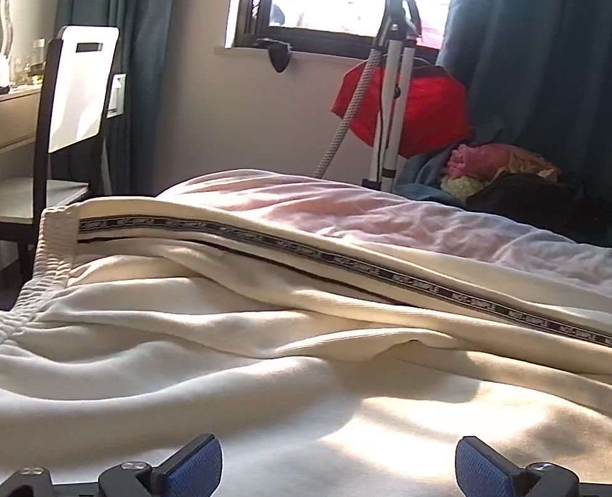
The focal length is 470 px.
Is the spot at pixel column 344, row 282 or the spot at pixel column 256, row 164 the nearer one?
spot at pixel column 344, row 282

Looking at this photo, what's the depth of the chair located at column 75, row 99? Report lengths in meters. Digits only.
1.173

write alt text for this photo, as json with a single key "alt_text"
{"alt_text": "a cream garment with a dark lettered stripe laid out in a sunlit room, with blue-padded gripper tips in the foreground and a chair, curtains and a red item behind"}

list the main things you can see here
a cream garment with a dark stripe, pink bedding-like fabric, a chair, dark curtains, a window, a pole stand with a hose, a red item, a pile of cloth and two blue-padded gripper tips.

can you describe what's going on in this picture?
a cream-coloured garment with a ribbed edge and a dark lettered stripe is spread out in front of a two-pronged gripper, with pale pink fabric behind it. in the background there's a chair, a window with dark curtains, a bright red item by a pole stand with a hose, and a pile of cloth. sunlight falls across the room and the garment.

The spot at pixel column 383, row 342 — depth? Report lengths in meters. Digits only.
0.330

